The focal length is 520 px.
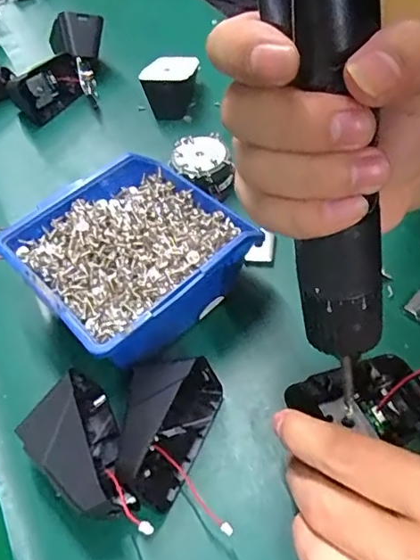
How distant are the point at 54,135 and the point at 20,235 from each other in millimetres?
179

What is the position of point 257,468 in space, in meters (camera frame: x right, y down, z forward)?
(0.025, 0.096, 0.281)

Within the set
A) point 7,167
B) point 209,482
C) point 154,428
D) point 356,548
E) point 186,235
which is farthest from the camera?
point 7,167

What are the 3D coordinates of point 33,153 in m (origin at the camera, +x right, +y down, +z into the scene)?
(-0.153, -0.110, 0.445)

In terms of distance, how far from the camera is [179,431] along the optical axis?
0.290 metres

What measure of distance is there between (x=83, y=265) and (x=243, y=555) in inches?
6.76

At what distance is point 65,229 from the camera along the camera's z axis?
1.051 ft

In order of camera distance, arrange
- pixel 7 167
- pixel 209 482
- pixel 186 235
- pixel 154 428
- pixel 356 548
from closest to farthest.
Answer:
pixel 356 548 → pixel 154 428 → pixel 209 482 → pixel 186 235 → pixel 7 167

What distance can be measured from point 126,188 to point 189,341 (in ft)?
0.361

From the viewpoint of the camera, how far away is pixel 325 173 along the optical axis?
6.62 inches

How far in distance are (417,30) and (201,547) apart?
23.8 cm

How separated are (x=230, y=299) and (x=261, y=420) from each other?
8.1 cm

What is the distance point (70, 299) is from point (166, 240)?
6.5 cm

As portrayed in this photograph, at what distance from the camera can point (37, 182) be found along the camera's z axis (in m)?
0.426

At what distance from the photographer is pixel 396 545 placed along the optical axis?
0.198m

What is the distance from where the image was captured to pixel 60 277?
305mm

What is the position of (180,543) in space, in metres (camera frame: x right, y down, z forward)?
(-0.013, 0.122, 0.263)

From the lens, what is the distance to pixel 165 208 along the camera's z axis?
0.332m

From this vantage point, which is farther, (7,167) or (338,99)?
(7,167)

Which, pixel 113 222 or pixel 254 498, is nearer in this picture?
pixel 254 498

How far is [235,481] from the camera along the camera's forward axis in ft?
0.911

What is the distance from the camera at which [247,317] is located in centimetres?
33.3

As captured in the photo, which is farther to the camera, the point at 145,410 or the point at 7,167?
the point at 7,167
